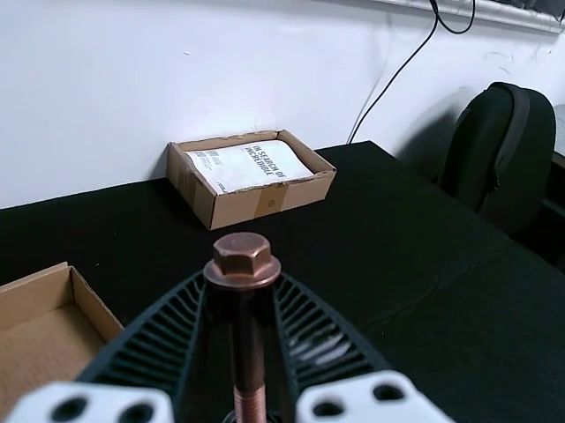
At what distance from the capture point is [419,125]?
0.836 m

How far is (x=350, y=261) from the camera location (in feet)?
1.607

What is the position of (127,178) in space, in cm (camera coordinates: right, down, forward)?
(-20.6, -4.1, 53.1)

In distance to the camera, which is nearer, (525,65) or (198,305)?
(198,305)

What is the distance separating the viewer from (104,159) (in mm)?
494

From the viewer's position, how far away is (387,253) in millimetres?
514

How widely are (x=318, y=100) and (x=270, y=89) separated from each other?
3.94 inches

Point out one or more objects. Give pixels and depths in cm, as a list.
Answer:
- copper bolt [243, 257]: 11.2 cm

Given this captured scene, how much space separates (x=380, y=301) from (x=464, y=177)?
18.27 inches

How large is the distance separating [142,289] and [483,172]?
2.281 feet

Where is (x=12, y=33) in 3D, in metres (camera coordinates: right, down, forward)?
(-0.247, -0.161, 0.363)

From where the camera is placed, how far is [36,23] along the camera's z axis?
1.212ft

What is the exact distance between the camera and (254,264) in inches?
4.45

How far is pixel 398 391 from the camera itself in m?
0.078

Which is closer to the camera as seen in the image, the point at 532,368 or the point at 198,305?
the point at 198,305

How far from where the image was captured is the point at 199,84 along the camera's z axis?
50.3 centimetres

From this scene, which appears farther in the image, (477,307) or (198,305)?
(477,307)

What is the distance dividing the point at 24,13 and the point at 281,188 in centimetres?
31.9
